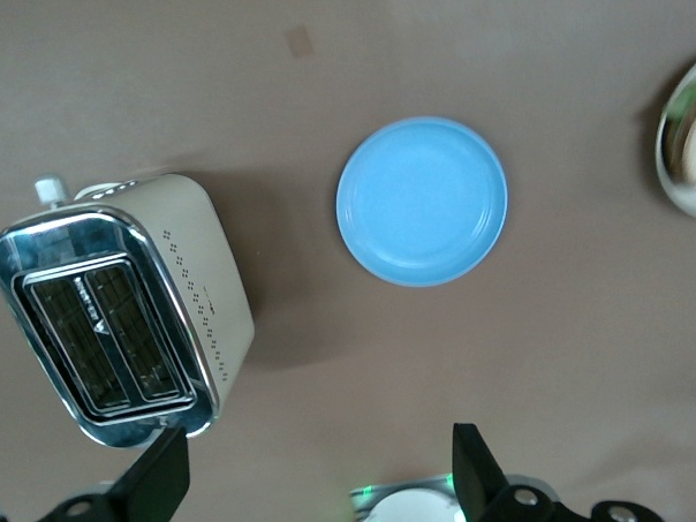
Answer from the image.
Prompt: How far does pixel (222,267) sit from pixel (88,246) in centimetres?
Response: 15.8 cm.

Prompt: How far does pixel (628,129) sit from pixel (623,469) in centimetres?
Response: 51.4 cm.

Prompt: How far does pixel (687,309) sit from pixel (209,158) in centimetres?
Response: 64.5 cm.

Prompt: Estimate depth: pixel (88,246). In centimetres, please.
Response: 37.5 cm.

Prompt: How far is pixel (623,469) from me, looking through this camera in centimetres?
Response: 67.8 cm.

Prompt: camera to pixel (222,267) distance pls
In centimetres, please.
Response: 51.2 cm.

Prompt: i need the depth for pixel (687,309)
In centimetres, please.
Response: 58.4 cm.

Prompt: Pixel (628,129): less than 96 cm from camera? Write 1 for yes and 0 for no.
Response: 1

